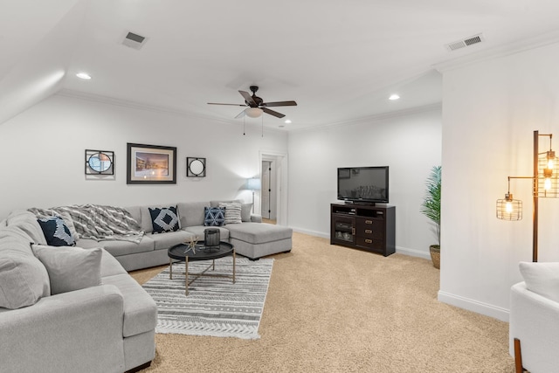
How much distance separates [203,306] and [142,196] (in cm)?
283

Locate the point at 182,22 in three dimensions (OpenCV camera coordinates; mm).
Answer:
(-793, -1349, 2348)

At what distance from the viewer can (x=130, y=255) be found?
391 cm

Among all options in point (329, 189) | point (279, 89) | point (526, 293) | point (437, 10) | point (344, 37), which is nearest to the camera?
point (526, 293)

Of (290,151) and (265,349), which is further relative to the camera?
(290,151)

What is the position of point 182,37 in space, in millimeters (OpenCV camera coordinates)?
(-884, -1356, 2596)

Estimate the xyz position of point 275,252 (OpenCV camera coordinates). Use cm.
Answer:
(-7, 112, 482)

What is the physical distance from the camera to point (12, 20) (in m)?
1.51

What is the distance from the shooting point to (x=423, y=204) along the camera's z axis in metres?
4.89

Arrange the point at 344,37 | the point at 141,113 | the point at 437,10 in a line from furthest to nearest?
the point at 141,113 → the point at 344,37 → the point at 437,10

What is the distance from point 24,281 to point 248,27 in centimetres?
235

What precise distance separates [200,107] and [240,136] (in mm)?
1448

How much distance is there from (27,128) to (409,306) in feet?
17.5

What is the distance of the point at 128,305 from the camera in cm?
194

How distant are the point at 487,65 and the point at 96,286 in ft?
12.6

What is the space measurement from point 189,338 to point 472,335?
2379 millimetres

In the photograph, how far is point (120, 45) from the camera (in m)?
2.80

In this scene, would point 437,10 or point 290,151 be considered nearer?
point 437,10

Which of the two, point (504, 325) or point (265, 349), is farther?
point (504, 325)

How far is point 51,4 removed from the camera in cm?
157

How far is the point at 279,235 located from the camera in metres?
4.87

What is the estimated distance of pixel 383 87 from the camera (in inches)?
154

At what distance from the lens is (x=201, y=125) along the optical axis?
574 cm
